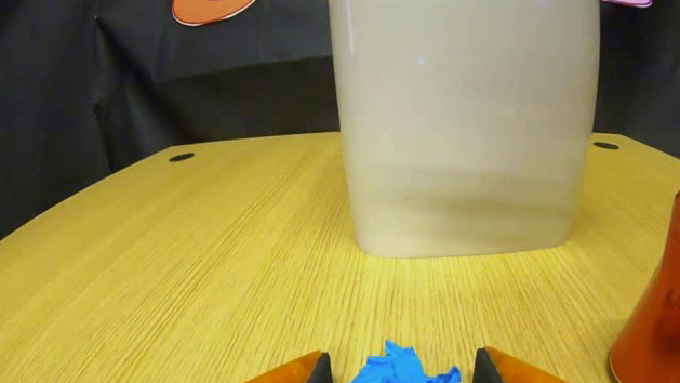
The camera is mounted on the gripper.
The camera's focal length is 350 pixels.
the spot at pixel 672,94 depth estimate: 47 centimetres.
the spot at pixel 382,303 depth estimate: 19 centimetres.
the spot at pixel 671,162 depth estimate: 39 centimetres.
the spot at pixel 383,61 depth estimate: 18 centimetres.
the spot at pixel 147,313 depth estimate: 19 centimetres.
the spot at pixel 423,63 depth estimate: 18 centimetres.
